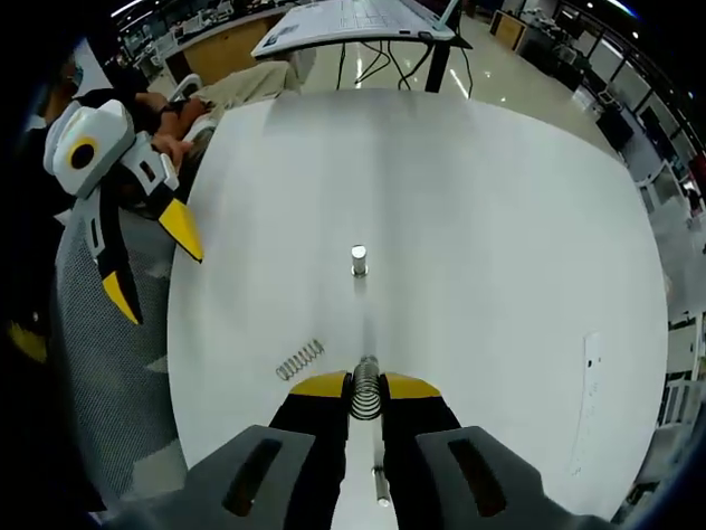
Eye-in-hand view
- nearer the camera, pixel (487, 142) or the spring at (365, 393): spring at (365, 393)
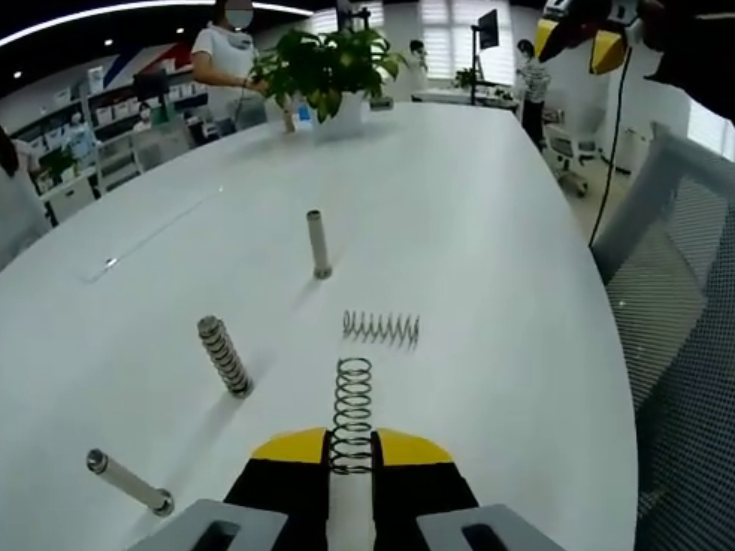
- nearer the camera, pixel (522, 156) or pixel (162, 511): pixel (162, 511)
